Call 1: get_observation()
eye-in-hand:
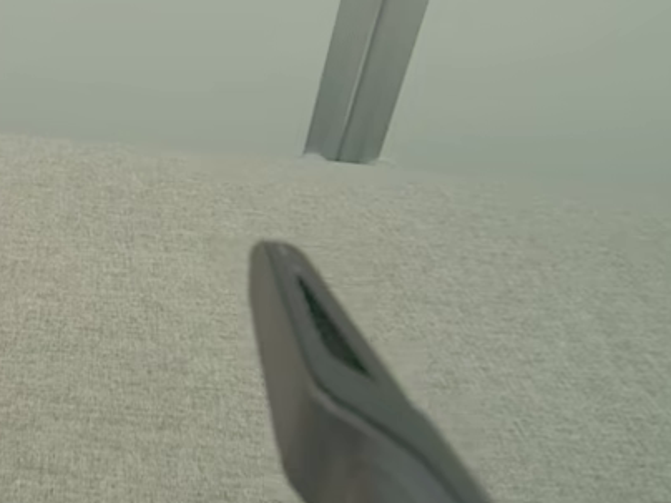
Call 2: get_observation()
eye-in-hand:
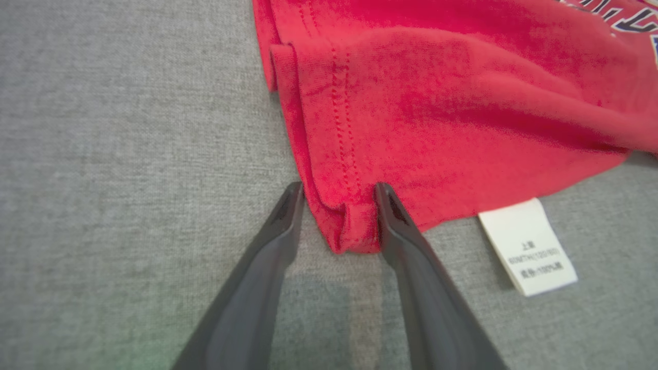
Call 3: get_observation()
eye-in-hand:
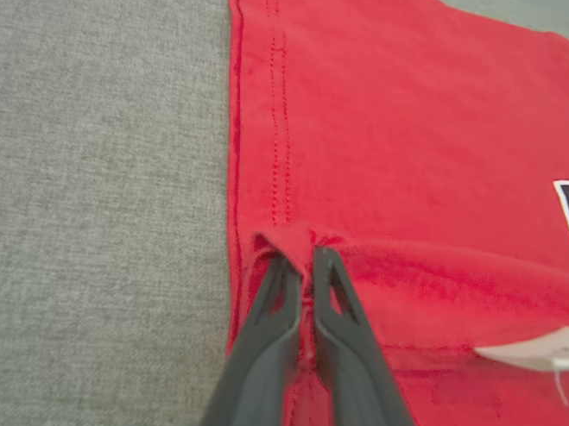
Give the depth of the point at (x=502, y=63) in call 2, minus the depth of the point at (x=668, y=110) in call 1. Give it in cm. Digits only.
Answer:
-76.3
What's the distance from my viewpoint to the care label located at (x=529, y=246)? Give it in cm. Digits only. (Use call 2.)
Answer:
9.6
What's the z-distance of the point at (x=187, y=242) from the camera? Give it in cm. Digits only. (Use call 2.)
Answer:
7.6
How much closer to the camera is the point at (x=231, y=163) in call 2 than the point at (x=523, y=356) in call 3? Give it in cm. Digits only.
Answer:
4.9
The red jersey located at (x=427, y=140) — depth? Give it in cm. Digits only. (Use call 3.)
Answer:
18.2
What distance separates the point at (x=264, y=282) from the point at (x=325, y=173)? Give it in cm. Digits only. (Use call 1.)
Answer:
36.8
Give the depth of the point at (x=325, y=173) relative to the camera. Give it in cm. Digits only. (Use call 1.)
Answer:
46.8
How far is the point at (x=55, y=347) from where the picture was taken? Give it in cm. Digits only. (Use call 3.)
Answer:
10.6
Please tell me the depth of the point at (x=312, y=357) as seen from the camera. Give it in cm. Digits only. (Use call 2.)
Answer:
7.4
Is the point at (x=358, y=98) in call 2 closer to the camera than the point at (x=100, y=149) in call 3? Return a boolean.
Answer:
True
